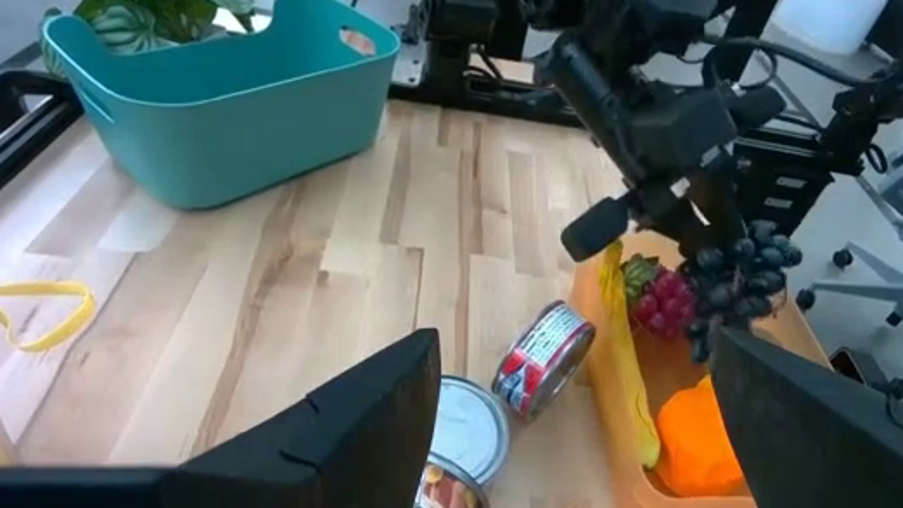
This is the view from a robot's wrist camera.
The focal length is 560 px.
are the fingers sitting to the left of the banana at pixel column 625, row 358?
Yes

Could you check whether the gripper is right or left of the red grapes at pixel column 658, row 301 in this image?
Left

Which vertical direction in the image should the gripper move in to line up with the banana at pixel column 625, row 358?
Down

